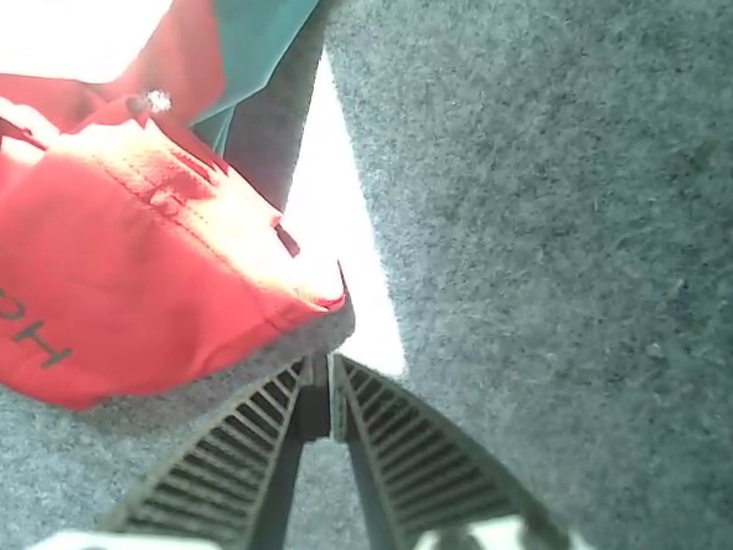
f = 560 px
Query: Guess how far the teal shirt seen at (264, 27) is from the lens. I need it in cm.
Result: 19.9cm
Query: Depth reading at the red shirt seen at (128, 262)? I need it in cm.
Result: 17.8cm
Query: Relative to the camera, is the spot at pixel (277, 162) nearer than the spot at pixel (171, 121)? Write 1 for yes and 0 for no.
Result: 0
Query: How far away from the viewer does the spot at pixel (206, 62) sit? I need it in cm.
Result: 17.2cm
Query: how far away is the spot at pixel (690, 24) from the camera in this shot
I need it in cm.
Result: 21.3cm
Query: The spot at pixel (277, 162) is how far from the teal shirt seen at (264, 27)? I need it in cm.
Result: 5.2cm
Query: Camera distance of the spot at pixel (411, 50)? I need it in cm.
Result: 22.1cm
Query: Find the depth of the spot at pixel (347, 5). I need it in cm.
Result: 22.0cm
